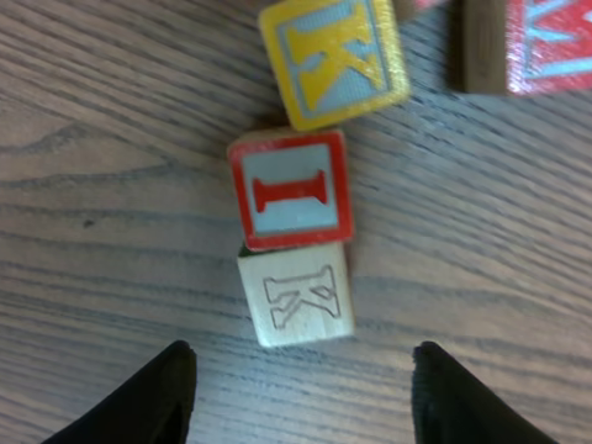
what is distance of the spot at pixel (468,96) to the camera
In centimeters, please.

12.4 centimetres

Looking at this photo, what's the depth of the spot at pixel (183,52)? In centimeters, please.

12.4 centimetres

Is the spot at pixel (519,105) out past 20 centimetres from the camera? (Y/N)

N

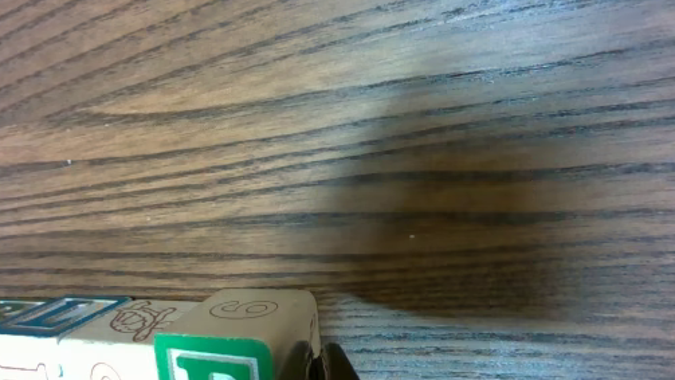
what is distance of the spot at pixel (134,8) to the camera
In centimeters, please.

12.0 centimetres

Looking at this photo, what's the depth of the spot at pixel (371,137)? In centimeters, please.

10.8 centimetres

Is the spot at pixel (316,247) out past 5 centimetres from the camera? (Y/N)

Y

